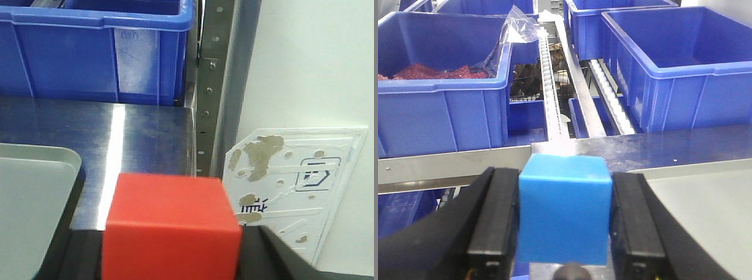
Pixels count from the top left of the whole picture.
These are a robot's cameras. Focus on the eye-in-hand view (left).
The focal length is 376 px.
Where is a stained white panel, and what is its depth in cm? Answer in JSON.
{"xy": [293, 179], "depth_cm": 90.5}
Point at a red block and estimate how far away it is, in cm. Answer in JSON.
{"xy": [171, 256], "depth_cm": 9.1}
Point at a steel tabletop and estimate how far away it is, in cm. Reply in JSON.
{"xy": [112, 134], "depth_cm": 51.7}
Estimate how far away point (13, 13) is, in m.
0.50
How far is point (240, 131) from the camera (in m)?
0.85
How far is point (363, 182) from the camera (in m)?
0.92
